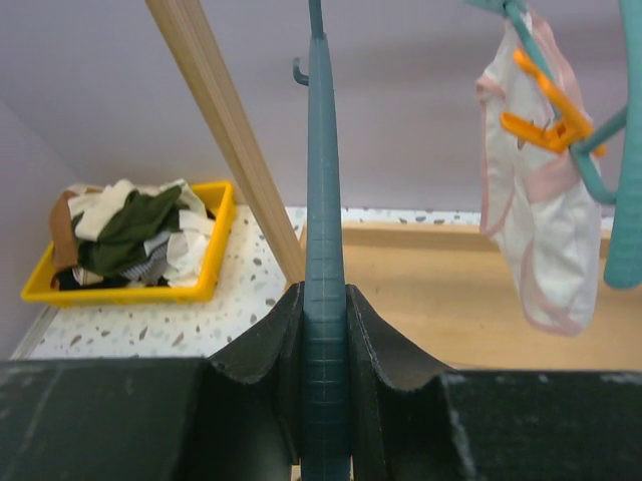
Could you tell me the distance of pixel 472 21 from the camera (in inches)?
17.39

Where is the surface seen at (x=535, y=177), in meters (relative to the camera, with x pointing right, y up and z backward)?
(0.106, 0.036, -0.202)

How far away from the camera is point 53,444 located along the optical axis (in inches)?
1.21

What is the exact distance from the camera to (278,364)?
0.075 meters

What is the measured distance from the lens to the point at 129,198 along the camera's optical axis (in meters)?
0.693

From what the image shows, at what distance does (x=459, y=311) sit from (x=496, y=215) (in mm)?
207

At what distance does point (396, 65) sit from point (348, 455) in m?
0.501

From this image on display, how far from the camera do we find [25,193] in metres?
0.770

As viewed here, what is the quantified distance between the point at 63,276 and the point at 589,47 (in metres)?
0.868

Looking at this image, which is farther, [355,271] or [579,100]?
[355,271]

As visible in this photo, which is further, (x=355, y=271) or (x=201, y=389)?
(x=355, y=271)

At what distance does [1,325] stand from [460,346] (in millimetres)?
825

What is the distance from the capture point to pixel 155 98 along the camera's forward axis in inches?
25.45

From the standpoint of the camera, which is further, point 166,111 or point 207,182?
point 207,182

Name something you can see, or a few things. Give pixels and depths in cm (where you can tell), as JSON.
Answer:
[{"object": "raised grey-green hanger", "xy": [323, 180]}, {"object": "teal hanger", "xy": [627, 225]}, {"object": "orange clothespin", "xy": [538, 133], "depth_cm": 20.3}]

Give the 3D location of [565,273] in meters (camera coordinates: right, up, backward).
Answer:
(0.131, -0.015, -0.217)

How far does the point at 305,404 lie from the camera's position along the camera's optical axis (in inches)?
4.14

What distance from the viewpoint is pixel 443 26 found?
453 millimetres
